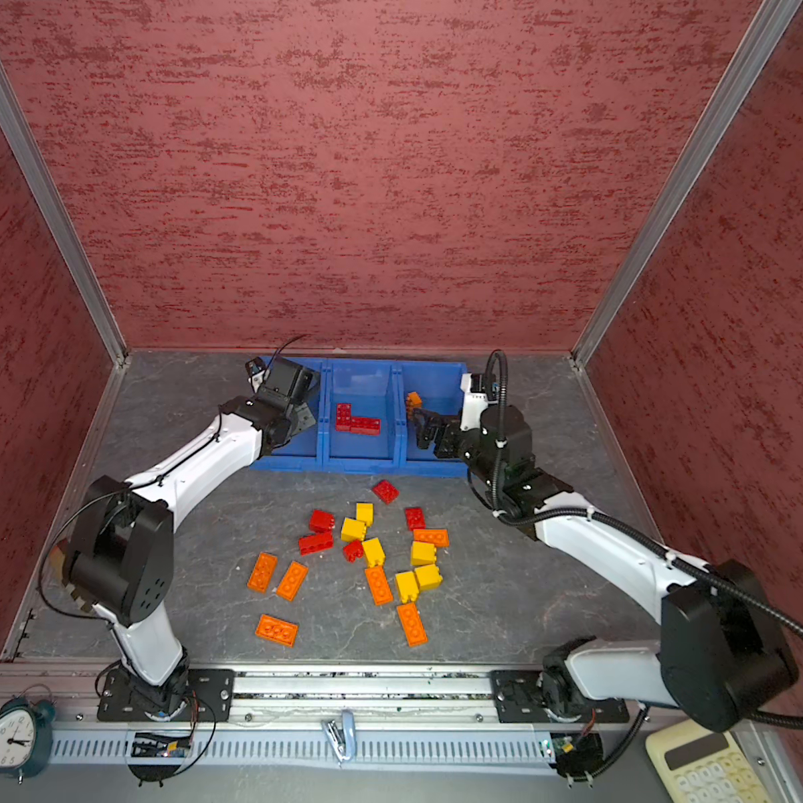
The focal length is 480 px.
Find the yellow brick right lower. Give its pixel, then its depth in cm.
(428, 577), 85.6 cm
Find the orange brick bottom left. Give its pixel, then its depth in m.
(268, 627), 0.819 m
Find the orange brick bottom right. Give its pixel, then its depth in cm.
(415, 632), 81.7 cm
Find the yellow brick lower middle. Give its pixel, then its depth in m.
(406, 582), 0.851 m
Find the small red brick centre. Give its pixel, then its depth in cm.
(354, 550), 88.8 cm
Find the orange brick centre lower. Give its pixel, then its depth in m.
(383, 594), 0.858 m
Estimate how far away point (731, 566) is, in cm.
45.5
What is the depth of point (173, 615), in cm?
84.3
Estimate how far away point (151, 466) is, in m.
1.035
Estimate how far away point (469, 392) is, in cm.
76.0
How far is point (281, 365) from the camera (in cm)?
71.0
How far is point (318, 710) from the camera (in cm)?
75.1
